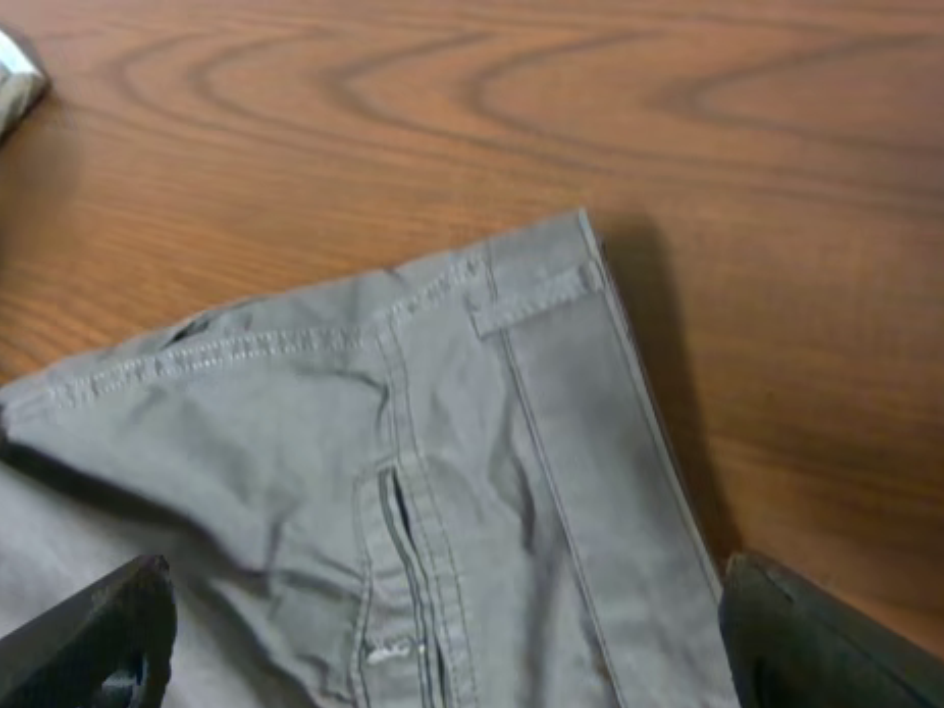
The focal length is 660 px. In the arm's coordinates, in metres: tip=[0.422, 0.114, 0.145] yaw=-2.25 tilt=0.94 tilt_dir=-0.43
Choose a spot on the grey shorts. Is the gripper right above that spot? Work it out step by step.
Grey shorts: at (374, 445)
Where the gripper would land: (574, 656)
Error right in the image ≈ -0.074 m
Error up in the image ≈ 0.077 m
Image right, in the arm's axes = (cos(yaw), sin(yaw)) = (cos(-2.25), sin(-2.25)) = (-0.628, -0.778)
Image up, in the arm's axes = (-sin(yaw), cos(yaw)) = (0.778, -0.628)
Move = error right · image right + error up · image up = -0.074 · (-0.628, -0.778) + 0.077 · (0.778, -0.628) = (0.106, 0.009) m
New position = tip + move = (0.422, 0.114) + (0.106, 0.009) = (0.528, 0.123) m
Distance to move = √(0.106² + 0.009²) = 0.106 m
Lined up (within 0.02 m)? 0.106 ≥ 0.02, so no
